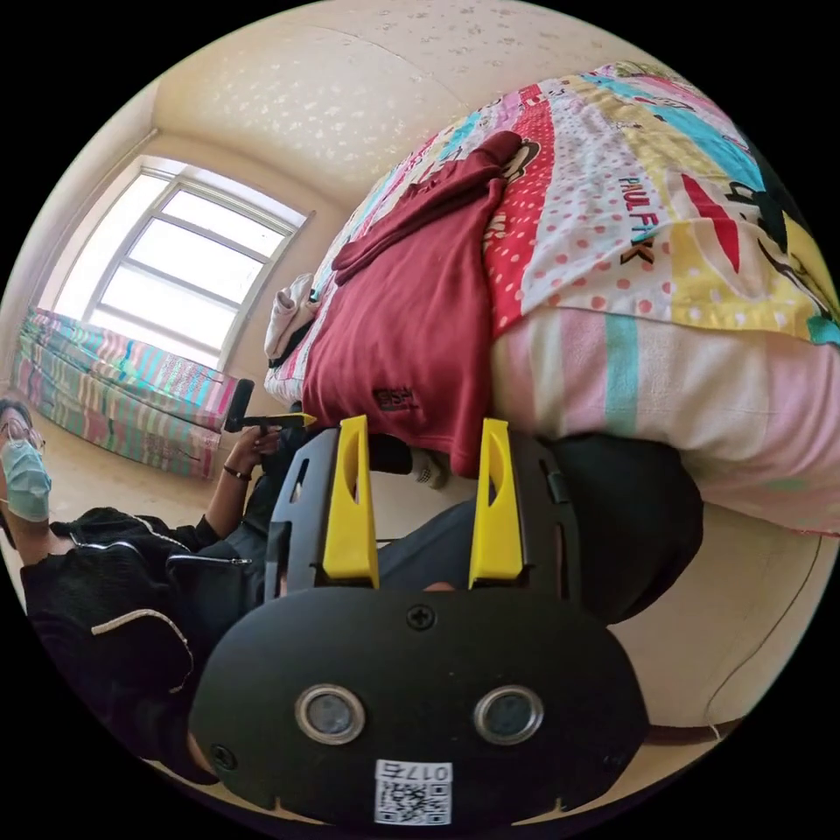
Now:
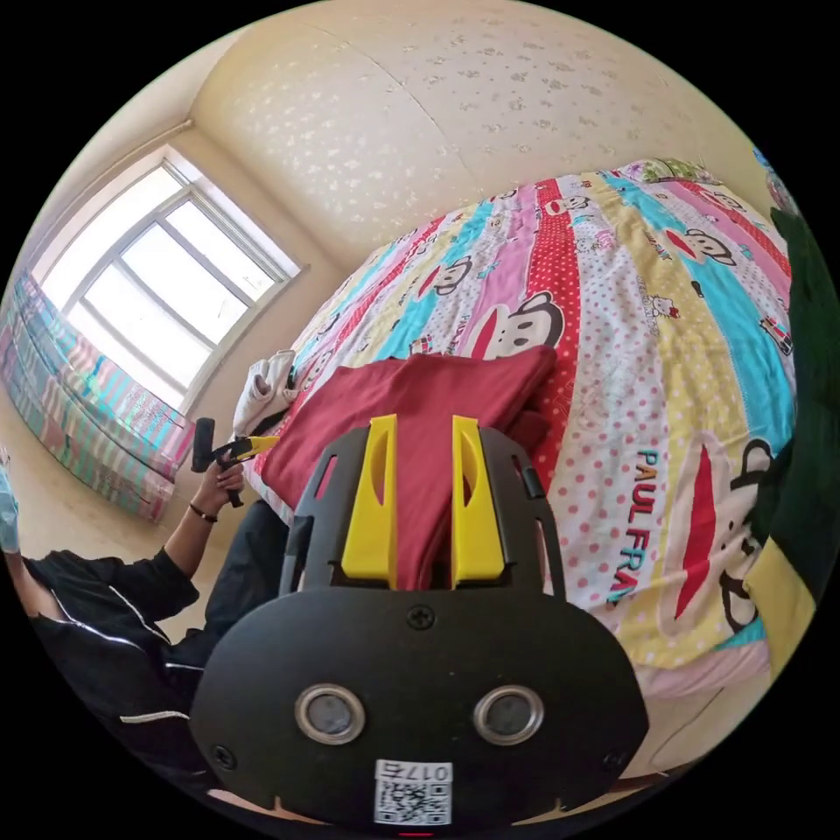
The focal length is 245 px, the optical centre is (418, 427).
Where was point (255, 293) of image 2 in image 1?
[267, 250]
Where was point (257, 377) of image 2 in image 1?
[279, 294]
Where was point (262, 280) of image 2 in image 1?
[272, 236]
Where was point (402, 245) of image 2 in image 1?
[400, 167]
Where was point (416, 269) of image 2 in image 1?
[414, 175]
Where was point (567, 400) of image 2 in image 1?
[548, 178]
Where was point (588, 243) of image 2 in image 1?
[561, 109]
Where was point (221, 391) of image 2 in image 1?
[252, 342]
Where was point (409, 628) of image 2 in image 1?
on the gripper
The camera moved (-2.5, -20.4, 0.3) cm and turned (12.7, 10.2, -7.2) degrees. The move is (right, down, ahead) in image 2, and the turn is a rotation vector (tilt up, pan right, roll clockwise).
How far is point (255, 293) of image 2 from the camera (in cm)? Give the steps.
Same point in image 1: (267, 250)
Lens distortion: too large to triangulate
Depth ≈ 159.0 cm
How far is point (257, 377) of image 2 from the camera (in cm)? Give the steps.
Same point in image 1: (279, 294)
Lens distortion: too large to triangulate
Depth ≈ 69.0 cm
